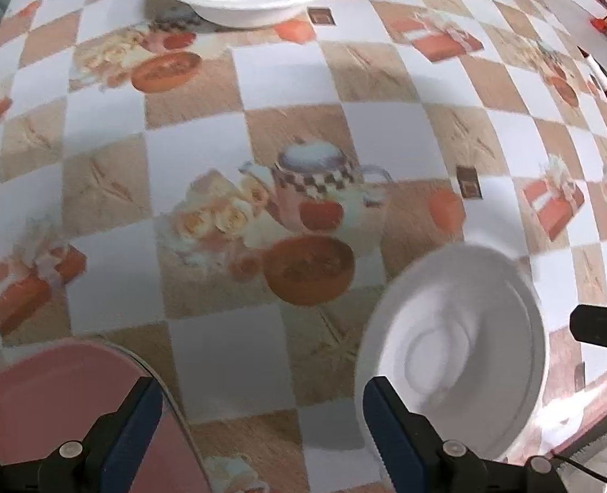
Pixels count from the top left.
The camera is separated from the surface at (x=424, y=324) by 20.2 centimeters.
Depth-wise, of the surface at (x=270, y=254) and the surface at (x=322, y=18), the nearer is the surface at (x=270, y=254).
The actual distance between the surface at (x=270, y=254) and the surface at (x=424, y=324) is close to 10.8 centimeters.
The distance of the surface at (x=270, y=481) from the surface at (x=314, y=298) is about 12.1 centimeters.
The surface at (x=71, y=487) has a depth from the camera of 4.2 centimeters.
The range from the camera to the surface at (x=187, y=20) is 22.5 centimeters.
